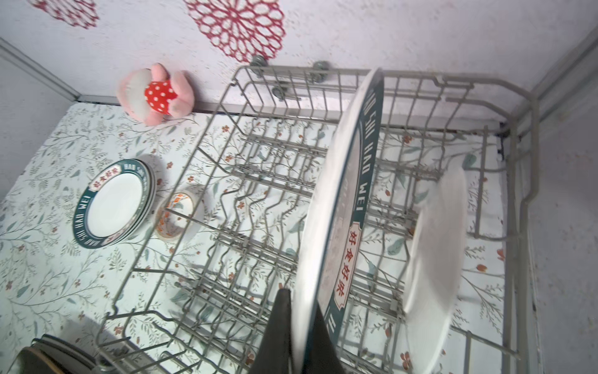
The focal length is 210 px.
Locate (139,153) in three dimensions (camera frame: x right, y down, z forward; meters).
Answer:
(-0.383, -0.065, 0.509)

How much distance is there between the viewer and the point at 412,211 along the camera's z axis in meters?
0.305

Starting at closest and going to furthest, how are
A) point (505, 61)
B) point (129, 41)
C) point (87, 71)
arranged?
1. point (505, 61)
2. point (129, 41)
3. point (87, 71)

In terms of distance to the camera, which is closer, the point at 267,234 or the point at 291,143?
the point at 267,234

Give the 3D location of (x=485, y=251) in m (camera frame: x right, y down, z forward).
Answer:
(0.249, 0.086, 0.275)

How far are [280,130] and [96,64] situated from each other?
0.536 metres

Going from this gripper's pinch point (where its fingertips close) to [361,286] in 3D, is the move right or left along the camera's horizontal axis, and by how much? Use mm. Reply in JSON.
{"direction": "right", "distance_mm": 91}

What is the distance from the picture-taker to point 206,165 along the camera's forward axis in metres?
0.444

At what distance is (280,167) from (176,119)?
1.066ft

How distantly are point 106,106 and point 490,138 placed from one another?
928mm

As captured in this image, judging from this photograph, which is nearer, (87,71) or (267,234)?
(267,234)

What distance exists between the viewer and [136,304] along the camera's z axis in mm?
365

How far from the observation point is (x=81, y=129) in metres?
0.607

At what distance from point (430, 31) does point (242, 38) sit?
29.0 centimetres

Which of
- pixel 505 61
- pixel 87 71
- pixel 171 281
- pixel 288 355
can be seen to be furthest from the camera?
pixel 87 71

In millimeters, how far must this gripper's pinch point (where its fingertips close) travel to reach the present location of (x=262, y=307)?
252

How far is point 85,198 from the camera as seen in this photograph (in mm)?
456

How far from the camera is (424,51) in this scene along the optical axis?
29.8 centimetres

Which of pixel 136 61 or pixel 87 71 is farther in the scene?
pixel 87 71

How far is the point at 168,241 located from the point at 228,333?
0.590ft

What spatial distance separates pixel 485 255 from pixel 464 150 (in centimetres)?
14.8

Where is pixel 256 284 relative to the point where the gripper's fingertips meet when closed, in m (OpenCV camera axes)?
(-0.062, 0.098, 0.231)

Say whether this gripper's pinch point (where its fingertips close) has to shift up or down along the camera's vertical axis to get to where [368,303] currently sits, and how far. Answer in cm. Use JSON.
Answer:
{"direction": "down", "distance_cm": 10.1}

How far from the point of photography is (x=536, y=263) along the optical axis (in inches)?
11.41

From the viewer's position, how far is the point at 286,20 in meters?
0.318

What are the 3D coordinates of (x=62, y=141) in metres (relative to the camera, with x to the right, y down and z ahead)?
(-0.683, -0.112, 0.609)

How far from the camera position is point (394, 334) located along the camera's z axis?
261 millimetres
